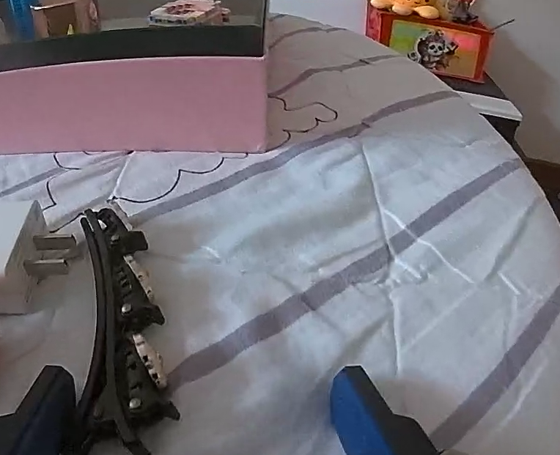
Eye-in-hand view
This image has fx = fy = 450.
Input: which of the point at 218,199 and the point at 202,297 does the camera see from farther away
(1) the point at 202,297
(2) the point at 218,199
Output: (2)
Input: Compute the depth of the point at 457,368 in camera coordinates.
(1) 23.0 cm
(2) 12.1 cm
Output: (2)
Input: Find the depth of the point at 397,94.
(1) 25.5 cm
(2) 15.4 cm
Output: (1)
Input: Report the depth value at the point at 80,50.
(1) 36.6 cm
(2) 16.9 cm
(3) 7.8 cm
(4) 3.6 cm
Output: (2)
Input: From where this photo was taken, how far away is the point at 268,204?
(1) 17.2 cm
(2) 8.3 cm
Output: (1)
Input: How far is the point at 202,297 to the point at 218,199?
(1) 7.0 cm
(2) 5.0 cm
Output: (2)
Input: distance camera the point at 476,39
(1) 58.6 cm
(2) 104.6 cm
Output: (2)
